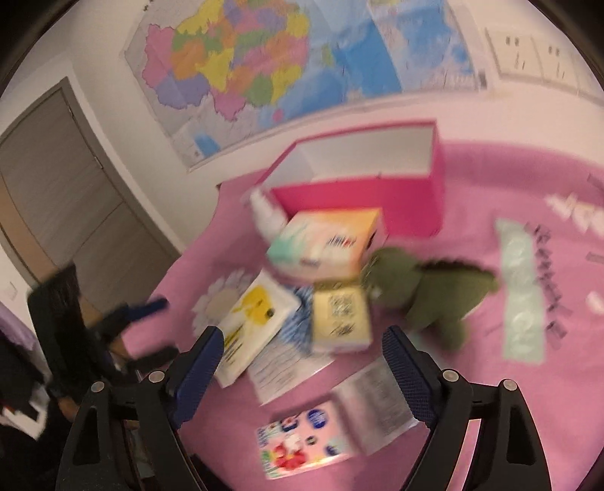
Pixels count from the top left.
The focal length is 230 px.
Question: If you moved straight from the lens to each object at the same pace, which trip, to the pastel tissue pack at 325,242 or the green plush dinosaur, would be slower?
A. the pastel tissue pack
B. the green plush dinosaur
Answer: A

Question: If you cropped inward from the right edge of this photo, which would be cut off first, the pastel tissue pack at 325,242 or the green plush dinosaur?
A. the green plush dinosaur
B. the pastel tissue pack
Answer: A

Question: If the green plush dinosaur were knocked straight sideways toward the farther of the photo's left and right edges, which edge would it head for, right or left?
A. left
B. right
Answer: A

Question: If the arm drove the camera straight at either of the green plush dinosaur or the pastel tissue pack at 325,242 at the same speed, which would leave more time to stop before impact?
A. the pastel tissue pack
B. the green plush dinosaur
Answer: A

